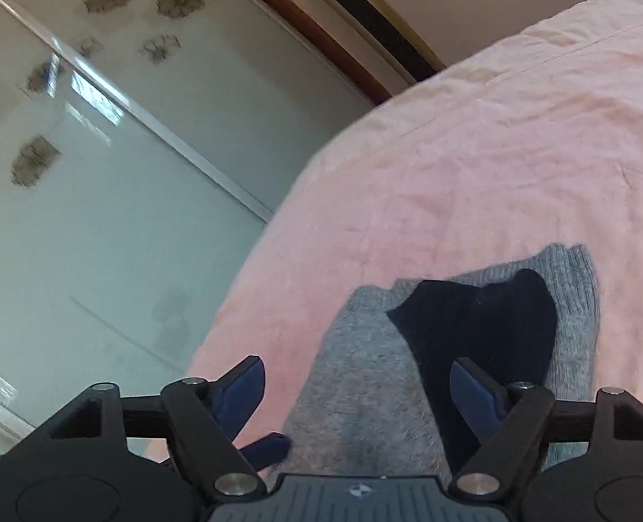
farthest of the spot at (65, 483) and the spot at (539, 239) ... the spot at (539, 239)
direct distance the spot at (561, 156)–the spot at (65, 483) ... 31cm
the spot at (561, 156) distance to camera ... 25cm
the spot at (14, 381) z-depth ... 60cm
measured depth of the spot at (327, 317) ... 38cm
